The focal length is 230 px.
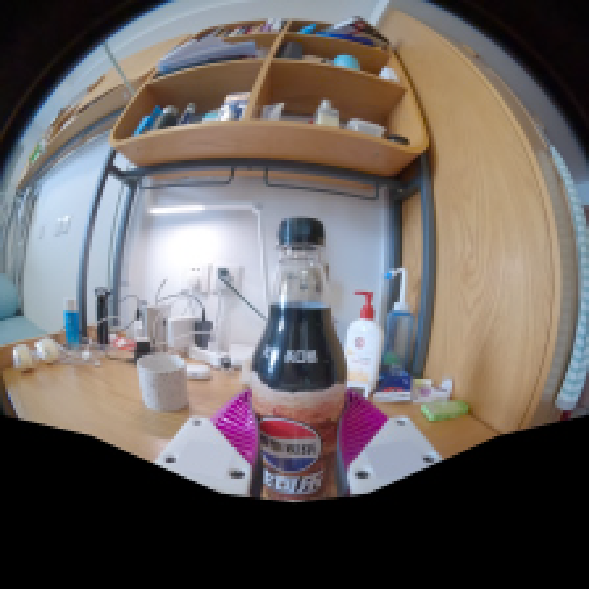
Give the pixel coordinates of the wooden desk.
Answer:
[80, 403]

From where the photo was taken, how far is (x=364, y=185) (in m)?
0.608

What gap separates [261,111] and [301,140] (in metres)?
0.142

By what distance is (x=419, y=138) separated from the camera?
0.403m

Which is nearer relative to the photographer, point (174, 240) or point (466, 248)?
point (466, 248)

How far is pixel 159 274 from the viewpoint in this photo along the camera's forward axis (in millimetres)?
624

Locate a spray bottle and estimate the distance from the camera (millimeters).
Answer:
[400, 322], 505 millimeters

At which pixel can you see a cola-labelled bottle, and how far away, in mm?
[295, 356], 100 mm

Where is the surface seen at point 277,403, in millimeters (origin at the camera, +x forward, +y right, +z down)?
(96, -8, 50)

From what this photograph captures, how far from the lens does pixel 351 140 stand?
40.2cm

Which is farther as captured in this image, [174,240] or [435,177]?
[174,240]

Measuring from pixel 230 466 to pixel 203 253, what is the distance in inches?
25.50

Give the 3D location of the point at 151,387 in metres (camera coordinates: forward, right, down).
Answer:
(0.260, -0.208, 0.136)

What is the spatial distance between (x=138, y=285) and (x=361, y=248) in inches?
28.51

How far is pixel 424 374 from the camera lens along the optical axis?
1.512ft

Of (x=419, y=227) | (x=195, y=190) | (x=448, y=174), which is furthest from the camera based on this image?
(x=195, y=190)

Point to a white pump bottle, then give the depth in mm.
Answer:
(364,345), 419 mm

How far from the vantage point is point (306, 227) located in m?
0.108

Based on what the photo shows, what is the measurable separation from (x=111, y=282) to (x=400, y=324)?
866 millimetres

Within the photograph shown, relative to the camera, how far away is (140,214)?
61.5cm

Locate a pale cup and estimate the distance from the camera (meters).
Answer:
(164, 379), 0.269 meters

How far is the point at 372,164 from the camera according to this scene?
1.608 ft
